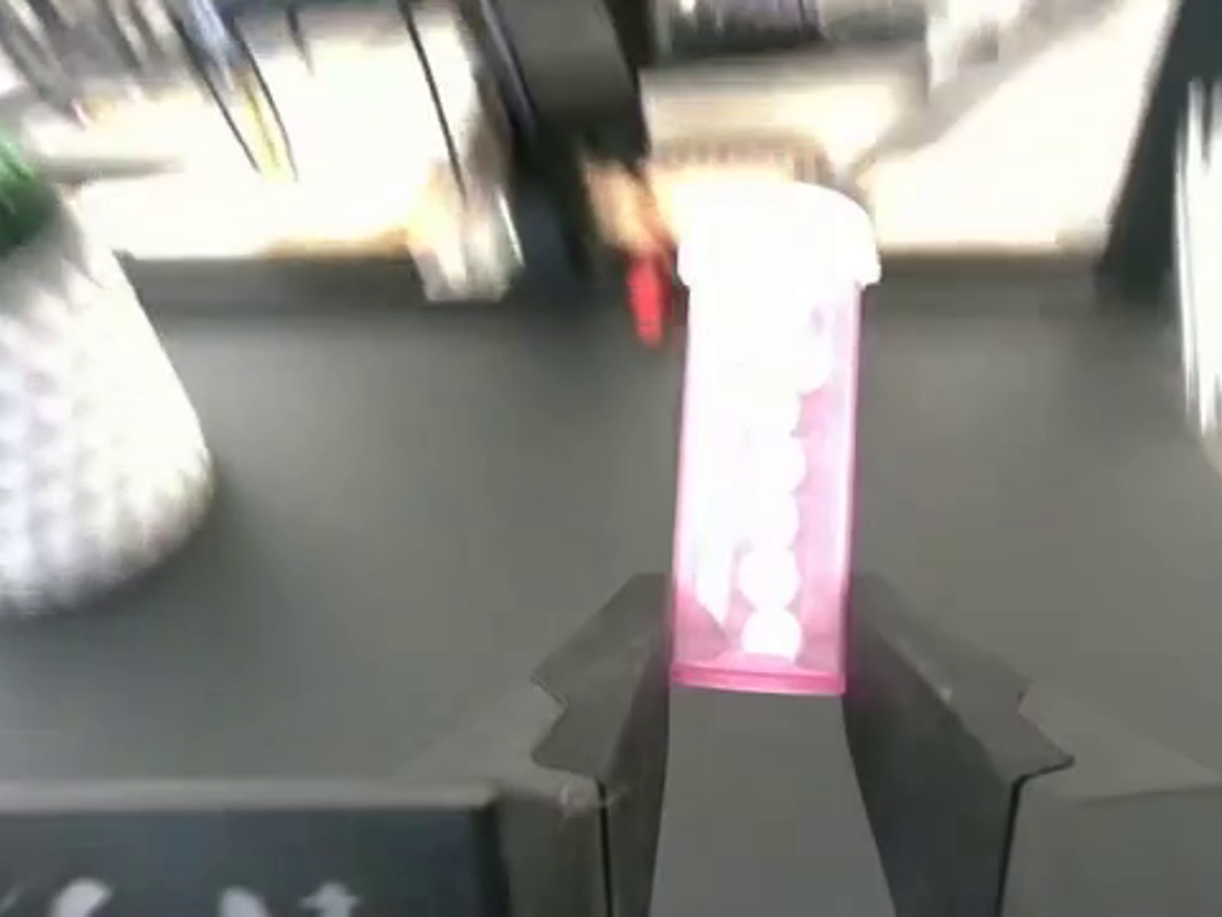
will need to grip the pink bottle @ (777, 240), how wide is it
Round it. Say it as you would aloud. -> Two centimetres.
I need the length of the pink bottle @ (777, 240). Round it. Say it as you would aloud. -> Six centimetres.
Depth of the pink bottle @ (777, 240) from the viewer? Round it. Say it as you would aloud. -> Ten centimetres.
